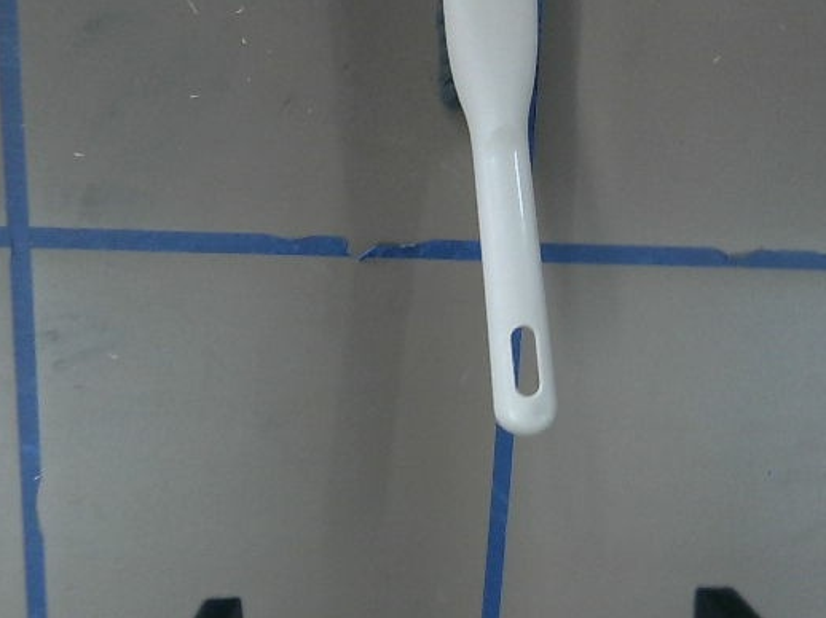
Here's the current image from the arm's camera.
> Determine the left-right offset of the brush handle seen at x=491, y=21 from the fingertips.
0.019 metres to the right
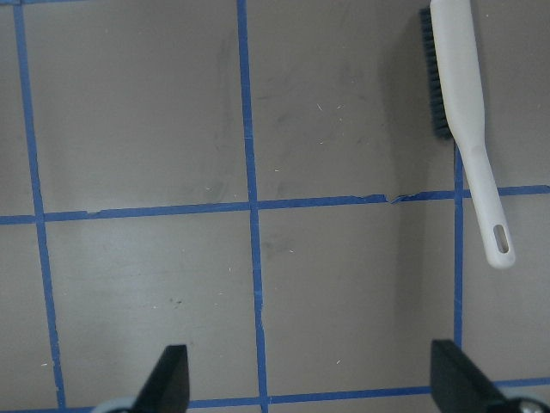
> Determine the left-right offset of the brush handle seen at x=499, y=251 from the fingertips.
0.199 metres to the right
